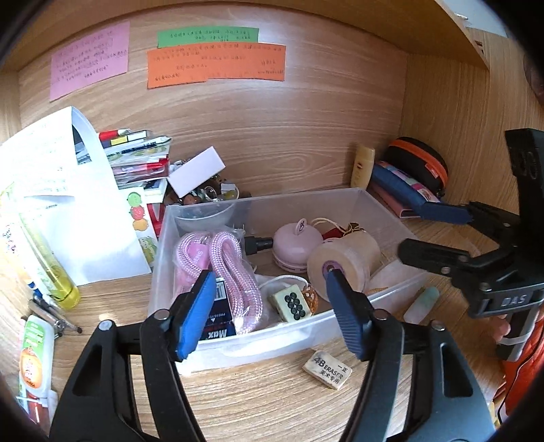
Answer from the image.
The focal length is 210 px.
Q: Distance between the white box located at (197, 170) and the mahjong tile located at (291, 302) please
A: Just about 18.9 cm.
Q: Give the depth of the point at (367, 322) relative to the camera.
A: It's roughly 6.7 cm from the lens.
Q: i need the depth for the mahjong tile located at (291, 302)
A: 15.8 cm.
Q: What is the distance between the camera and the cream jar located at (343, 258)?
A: Roughly 18.2 cm.
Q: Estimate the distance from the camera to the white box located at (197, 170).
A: Roughly 24.5 cm.
